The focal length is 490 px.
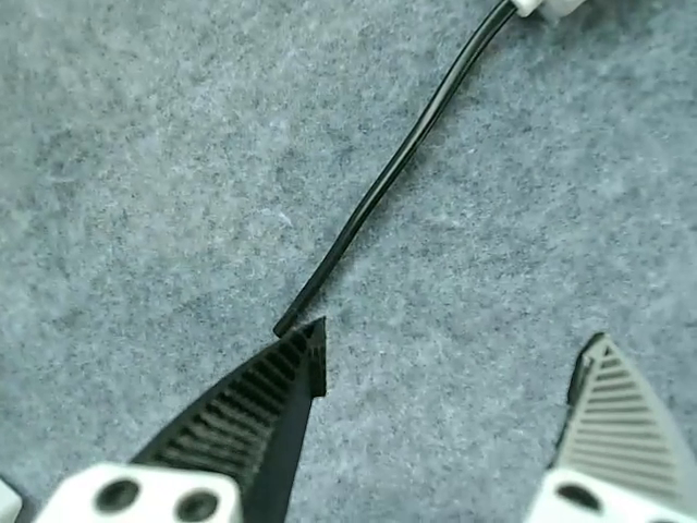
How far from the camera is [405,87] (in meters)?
0.159

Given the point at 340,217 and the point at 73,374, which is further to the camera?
the point at 73,374

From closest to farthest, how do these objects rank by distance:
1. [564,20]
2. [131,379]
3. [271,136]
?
[564,20] < [271,136] < [131,379]

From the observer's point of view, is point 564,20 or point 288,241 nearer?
point 564,20

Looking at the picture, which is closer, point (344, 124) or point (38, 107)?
point (344, 124)

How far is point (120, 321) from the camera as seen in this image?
19.4 cm

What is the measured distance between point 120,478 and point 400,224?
0.381ft

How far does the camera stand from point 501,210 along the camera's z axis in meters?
0.160

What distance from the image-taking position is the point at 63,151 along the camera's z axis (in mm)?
186

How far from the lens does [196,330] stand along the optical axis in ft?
0.616

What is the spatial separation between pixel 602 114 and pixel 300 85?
0.313 feet

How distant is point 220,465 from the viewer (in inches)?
3.14

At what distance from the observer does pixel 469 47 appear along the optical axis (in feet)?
0.497

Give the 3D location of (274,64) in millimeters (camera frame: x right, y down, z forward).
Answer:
(-24, -66, 165)

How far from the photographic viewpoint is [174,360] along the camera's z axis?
19.1 cm

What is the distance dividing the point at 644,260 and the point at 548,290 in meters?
0.030

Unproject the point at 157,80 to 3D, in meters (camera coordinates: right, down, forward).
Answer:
(-0.067, -0.064, 0.174)

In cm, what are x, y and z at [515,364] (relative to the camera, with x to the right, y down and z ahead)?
(5.7, 3.5, 16.7)

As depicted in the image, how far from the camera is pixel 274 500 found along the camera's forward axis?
0.088m

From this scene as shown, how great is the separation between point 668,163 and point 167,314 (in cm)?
17.8

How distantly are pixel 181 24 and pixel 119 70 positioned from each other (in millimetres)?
29

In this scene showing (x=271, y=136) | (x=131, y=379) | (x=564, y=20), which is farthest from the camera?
(x=131, y=379)

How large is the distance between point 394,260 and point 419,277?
0.034ft
